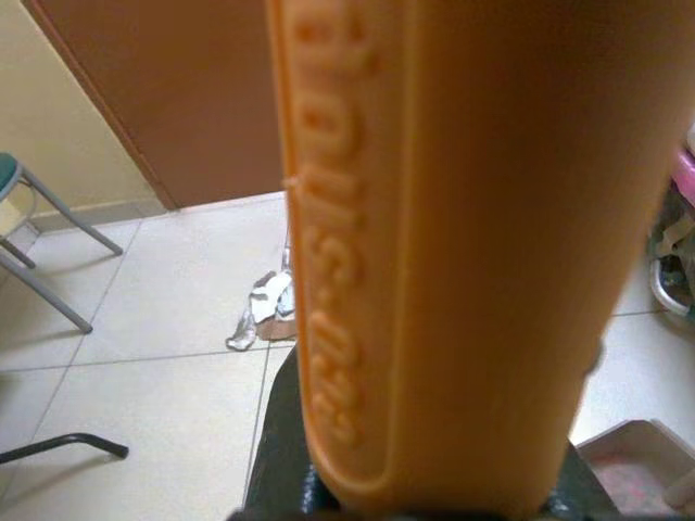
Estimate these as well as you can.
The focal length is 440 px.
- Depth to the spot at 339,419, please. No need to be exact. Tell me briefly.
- Approximately 60 millimeters.
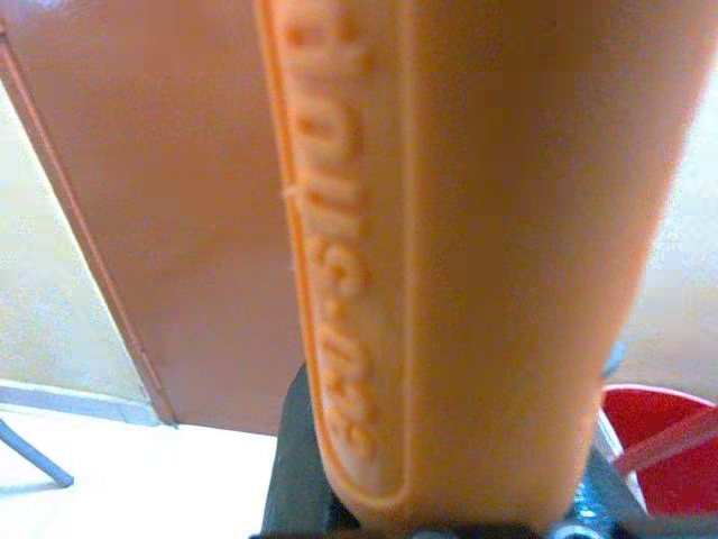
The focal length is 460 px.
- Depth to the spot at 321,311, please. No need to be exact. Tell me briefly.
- Approximately 65 millimeters.
